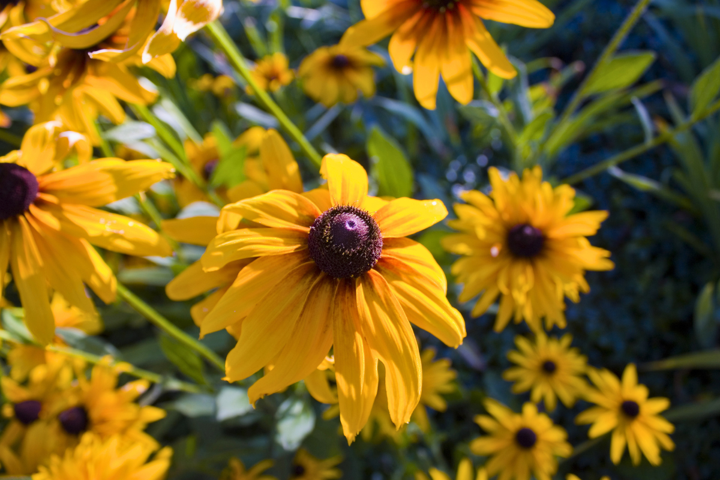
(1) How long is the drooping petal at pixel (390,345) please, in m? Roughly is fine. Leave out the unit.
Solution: 0.04
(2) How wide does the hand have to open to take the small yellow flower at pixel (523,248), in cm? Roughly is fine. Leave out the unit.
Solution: 7
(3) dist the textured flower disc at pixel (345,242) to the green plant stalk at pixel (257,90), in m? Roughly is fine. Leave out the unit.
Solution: 0.07
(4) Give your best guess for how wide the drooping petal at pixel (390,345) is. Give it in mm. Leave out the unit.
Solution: 11
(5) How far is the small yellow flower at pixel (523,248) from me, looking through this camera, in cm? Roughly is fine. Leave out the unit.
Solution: 25
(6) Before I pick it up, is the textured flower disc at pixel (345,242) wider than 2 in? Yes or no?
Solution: No
